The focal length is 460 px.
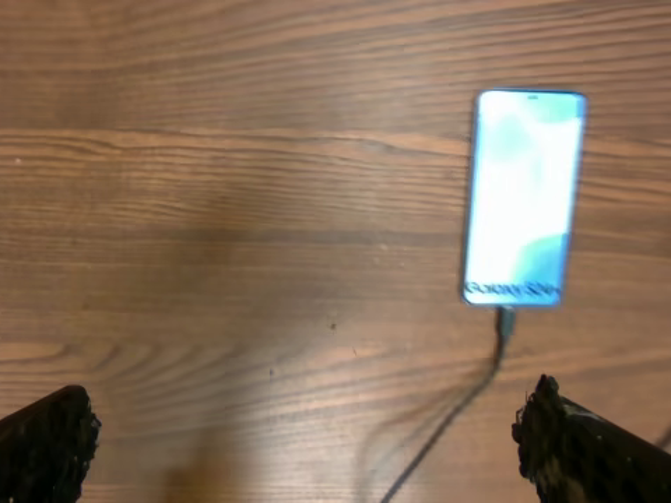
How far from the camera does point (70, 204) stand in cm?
32.4

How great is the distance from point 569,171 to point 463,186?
76mm

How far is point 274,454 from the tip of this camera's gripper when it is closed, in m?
0.307

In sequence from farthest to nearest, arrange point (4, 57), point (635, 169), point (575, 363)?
point (575, 363), point (635, 169), point (4, 57)

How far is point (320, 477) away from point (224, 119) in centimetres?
29.4

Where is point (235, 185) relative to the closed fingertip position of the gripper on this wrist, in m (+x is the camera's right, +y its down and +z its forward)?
(-0.068, -0.082, 0.234)

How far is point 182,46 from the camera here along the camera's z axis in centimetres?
31.0

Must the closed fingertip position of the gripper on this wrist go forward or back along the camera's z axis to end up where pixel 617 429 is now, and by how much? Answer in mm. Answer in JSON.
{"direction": "back", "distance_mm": 18}

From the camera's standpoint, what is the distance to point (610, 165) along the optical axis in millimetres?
345

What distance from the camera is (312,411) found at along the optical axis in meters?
0.364

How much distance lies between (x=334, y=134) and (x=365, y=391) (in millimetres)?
201

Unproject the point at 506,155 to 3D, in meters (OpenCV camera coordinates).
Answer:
(0.123, -0.069, 0.332)

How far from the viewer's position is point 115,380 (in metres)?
0.349

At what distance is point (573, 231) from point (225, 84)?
280 mm

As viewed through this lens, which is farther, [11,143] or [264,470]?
[264,470]

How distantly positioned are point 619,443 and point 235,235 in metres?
0.292

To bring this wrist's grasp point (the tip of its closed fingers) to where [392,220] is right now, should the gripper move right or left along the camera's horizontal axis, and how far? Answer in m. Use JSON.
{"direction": "right", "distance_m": 0.047}

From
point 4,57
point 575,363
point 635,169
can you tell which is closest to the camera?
point 4,57

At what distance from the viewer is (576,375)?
373mm

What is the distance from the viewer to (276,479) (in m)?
0.373

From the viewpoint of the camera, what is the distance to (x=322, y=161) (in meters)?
0.330

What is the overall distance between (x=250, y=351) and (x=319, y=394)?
2.56 inches

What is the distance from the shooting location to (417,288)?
1.153 feet

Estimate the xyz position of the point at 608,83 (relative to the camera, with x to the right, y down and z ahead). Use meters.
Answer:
(0.197, -0.122, 0.334)

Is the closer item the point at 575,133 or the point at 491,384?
the point at 575,133

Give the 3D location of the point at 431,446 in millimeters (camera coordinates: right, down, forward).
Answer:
(78, 160, 376)

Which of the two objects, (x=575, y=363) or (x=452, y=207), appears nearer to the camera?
(x=452, y=207)
